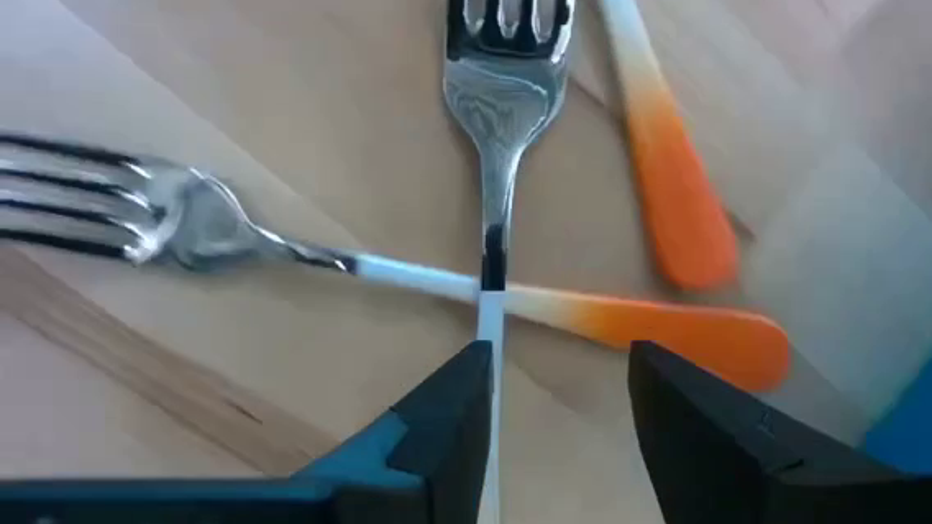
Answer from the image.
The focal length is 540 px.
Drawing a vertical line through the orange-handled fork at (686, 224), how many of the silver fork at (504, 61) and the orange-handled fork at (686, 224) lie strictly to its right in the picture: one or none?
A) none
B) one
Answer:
A
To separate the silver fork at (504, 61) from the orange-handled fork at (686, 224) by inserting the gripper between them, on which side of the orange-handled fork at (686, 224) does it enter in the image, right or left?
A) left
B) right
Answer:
A
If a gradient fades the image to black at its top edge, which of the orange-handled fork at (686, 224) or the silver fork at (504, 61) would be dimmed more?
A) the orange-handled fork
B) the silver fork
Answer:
B
